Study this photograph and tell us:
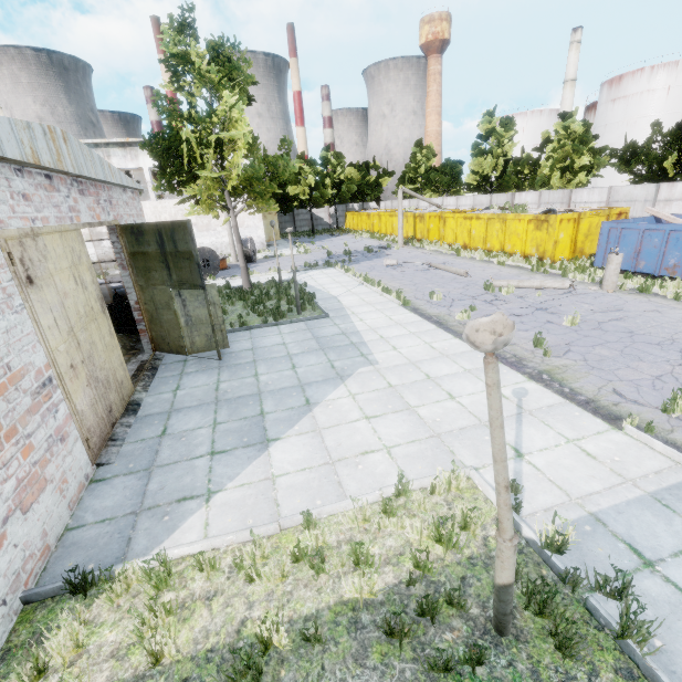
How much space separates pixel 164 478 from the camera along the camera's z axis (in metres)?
5.96

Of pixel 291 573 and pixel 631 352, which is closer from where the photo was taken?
pixel 291 573

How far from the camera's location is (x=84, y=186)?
8.10 meters

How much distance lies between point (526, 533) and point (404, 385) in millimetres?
4253

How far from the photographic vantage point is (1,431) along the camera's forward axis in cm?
428

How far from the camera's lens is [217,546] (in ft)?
15.1

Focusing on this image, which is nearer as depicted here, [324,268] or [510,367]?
[510,367]

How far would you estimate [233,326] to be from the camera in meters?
13.3

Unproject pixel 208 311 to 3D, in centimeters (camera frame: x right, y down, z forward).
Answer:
(-362, -81, 969)

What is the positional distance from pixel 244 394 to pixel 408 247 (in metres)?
25.3

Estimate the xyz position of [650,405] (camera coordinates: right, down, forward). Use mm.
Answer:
(5945, 1233, 6743)

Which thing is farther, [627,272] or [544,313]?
[627,272]

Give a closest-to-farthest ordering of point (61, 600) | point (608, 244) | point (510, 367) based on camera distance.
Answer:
1. point (61, 600)
2. point (510, 367)
3. point (608, 244)

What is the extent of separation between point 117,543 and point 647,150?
34874mm

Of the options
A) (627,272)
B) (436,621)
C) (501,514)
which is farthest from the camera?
(627,272)

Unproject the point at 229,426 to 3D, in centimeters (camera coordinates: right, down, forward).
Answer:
(-229, 175, 726)

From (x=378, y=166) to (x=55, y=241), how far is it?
58107mm

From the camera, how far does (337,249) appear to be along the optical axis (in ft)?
110

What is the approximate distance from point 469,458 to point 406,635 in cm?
296

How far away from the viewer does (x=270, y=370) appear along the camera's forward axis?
9588 millimetres

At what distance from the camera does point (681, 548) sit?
413 centimetres

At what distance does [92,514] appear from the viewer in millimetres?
5335

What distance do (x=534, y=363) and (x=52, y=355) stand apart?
32.6 ft
